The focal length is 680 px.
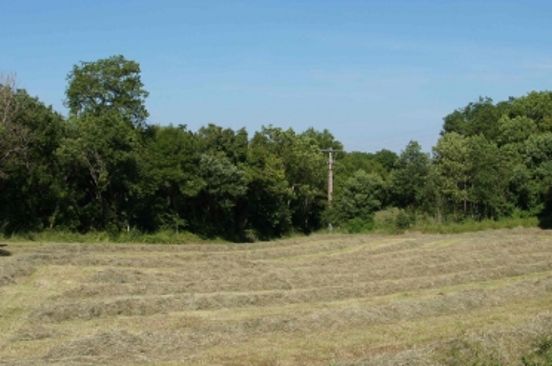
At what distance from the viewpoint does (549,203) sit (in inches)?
2135

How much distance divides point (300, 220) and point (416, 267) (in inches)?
1085

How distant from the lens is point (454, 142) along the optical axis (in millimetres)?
55857

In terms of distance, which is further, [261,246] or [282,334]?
[261,246]

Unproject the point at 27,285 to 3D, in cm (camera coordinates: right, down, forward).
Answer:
(-823, 340, 2202)

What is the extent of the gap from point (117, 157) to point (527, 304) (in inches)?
982

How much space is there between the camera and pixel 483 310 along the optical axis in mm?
19031

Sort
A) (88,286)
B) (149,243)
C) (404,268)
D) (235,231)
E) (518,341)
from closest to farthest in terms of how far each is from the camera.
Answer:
1. (518,341)
2. (88,286)
3. (404,268)
4. (149,243)
5. (235,231)

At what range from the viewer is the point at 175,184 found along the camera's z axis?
142 feet

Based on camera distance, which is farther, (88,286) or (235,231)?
(235,231)

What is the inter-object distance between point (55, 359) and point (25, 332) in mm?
2521

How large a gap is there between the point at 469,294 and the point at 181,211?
27677 millimetres

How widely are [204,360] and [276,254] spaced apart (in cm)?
2221

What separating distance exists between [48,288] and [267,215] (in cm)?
2973

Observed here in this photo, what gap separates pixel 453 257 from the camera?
105 feet

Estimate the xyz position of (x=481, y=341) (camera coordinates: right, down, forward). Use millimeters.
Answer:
(3753, 2910, 13169)

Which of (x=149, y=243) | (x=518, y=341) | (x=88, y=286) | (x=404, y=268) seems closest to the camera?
(x=518, y=341)

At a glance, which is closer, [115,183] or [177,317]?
[177,317]

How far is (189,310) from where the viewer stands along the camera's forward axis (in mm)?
19023

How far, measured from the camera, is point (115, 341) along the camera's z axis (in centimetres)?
1459

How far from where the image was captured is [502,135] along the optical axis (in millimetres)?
75715

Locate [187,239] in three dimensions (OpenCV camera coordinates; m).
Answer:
(-5.60, 3.54, 42.69)

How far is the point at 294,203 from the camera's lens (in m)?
55.0
